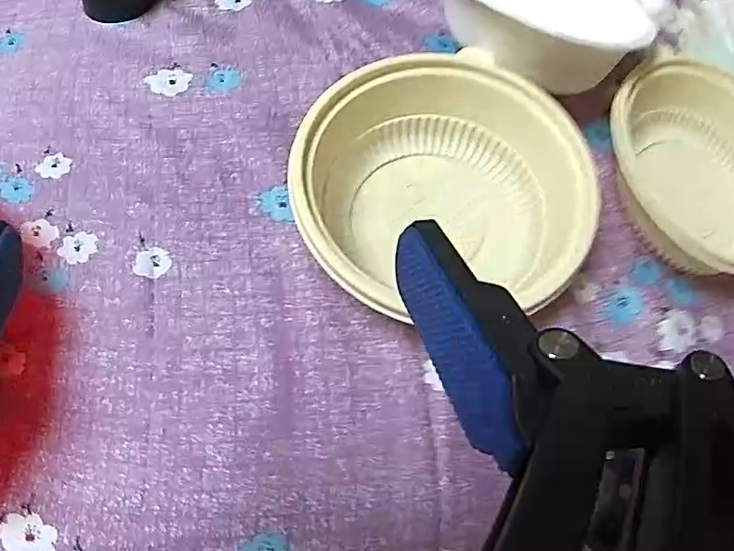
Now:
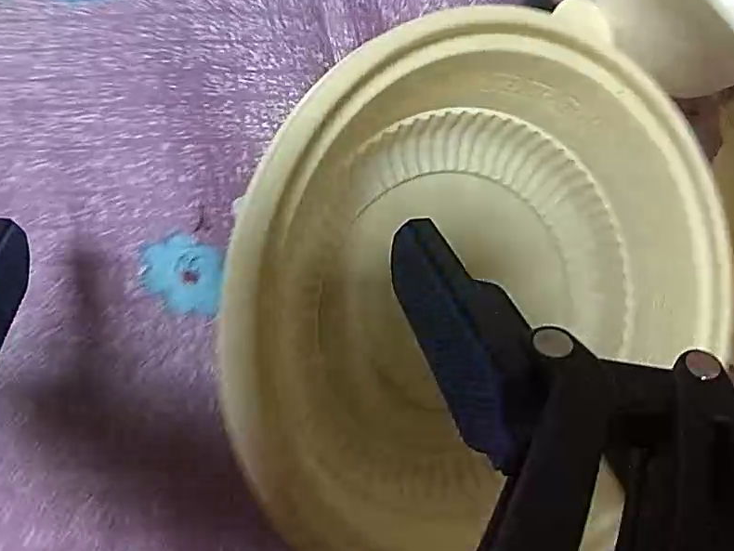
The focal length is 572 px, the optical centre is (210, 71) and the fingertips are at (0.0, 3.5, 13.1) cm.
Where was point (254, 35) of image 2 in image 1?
[311, 99]
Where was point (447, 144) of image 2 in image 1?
[409, 138]
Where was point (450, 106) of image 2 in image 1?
[402, 115]
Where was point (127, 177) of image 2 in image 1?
[250, 164]
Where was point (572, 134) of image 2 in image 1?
[484, 120]
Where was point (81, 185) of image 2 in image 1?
[227, 168]
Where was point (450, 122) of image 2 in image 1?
[406, 125]
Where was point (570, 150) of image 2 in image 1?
[487, 129]
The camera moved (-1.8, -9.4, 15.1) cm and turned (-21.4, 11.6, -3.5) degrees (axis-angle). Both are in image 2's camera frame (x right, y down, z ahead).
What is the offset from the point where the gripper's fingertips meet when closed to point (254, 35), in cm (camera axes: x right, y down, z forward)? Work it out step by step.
Same point in image 1: (311, 99)
Lens distortion: small
With the camera's turn undone = (311, 99) rotated by (21.4, -11.6, 3.5) degrees = (200, -118)
Disparity in y = -118 - 35 = -153 px
Pixels from centre = -118 - 71 = -189 px
Depth = (focal length * move down - pixels from centre * move ahead) / disparity = (572 * (-9.4) - (-189) * 15.1) / (-153) = (-5376.8 - (-2853.9)) / (-153) = -2522.9 / (-153) = 16.5 cm
Right of the camera = (x - centre x) * depth / focal length = (254 - 210) * 16.5 / 572 = 1.3 cm
Down from the camera = (y - centre y) * depth / focal length = (35 - 71) * 16.5 / 572 = -1.0 cm
Offset = (right, down, depth) - fingertips = (1.3, -1.0, 16.5) - (0.0, 3.5, 13.1) = (1.3, -4.5, 3.4) cm
Between the fingers? no
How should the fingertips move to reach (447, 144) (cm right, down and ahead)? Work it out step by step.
Same point in image 1: (409, 138)
Lens distortion: large, but it has little effect on this depth
With the camera's turn undone = (409, 138) rotated by (21.4, -11.6, 3.5) degrees = (290, -69)
Disparity in y = -69 - 144 = -213 px
Pixels from centre = -69 - 71 = -140 px
Depth = (focal length * move down - pixels from centre * move ahead) / disparity = (572 * (-9.4) - (-140) * 15.1) / (-213) = (-5376.8 - (-2114)) / (-213) = -3262.8 / (-213) = 15.3 cm
Right of the camera: about 6.8 cm
Down from the camera: about 2.1 cm
Offset = (right, down, depth) - fingertips = (6.8, 2.1, 15.3) - (0.0, 3.5, 13.1) = (6.8, -1.4, 2.2) cm
Between the fingers? no
